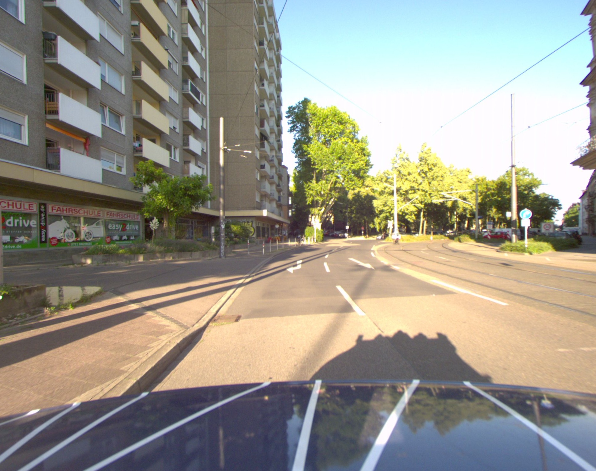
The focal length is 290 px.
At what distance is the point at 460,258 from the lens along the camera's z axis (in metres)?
13.2

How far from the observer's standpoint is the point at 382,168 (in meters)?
49.4

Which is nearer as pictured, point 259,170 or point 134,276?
point 134,276

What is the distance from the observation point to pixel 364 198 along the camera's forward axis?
227 ft

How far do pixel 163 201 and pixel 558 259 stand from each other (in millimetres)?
20146

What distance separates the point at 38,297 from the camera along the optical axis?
228 inches

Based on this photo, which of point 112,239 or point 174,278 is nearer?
point 174,278

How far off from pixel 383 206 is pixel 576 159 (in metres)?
34.9

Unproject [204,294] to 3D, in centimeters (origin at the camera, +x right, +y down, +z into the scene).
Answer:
(-251, 161, 810)

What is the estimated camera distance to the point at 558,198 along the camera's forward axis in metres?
70.2

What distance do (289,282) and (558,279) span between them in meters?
7.87

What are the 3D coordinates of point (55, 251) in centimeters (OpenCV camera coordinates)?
(-1214, 79, 1560)

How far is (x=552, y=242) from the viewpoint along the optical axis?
1907cm

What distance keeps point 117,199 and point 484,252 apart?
72.5 feet

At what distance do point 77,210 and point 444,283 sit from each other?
1881 centimetres

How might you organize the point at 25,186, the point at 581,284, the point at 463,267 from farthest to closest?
the point at 25,186 → the point at 463,267 → the point at 581,284

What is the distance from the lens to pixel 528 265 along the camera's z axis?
10.3m

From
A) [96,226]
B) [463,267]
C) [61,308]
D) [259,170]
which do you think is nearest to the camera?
[61,308]

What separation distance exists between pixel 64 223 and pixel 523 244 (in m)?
26.4

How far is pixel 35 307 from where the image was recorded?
5.72m

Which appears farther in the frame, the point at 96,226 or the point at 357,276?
the point at 96,226

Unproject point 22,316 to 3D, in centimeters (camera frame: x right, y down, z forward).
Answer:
(-485, 144, 553)

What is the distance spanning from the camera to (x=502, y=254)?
49.3 feet
